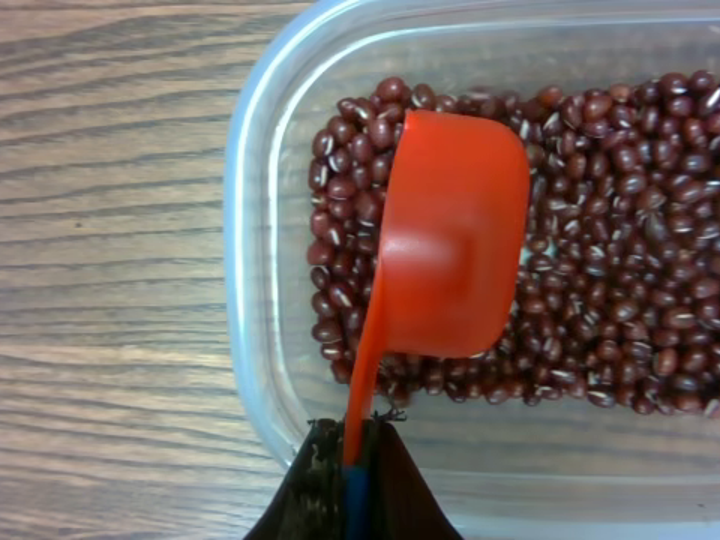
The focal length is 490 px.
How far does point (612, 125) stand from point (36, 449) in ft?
0.755

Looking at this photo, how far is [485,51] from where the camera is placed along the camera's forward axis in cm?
15.8

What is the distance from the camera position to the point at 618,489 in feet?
0.566

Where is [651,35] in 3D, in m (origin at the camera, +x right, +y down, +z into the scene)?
(0.094, -0.075, 0.153)

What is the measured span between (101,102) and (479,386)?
0.162 metres

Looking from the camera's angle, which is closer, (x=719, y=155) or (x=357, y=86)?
(x=719, y=155)

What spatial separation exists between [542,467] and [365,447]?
0.400 feet

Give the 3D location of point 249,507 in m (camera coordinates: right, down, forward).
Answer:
(-0.042, 0.090, 0.184)

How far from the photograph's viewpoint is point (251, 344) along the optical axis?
6.72 inches

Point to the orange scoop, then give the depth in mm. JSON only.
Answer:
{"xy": [449, 242], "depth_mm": 103}

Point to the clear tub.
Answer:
[243, 302]

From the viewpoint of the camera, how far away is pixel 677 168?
0.429ft

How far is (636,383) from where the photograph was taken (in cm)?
13.7

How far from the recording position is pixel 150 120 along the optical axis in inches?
6.83

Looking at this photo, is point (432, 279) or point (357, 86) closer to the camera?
point (432, 279)

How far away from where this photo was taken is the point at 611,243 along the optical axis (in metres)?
0.139

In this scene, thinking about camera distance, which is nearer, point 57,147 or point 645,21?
point 645,21

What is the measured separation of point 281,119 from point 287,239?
41 mm

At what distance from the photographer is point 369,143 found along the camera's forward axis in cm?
13.6
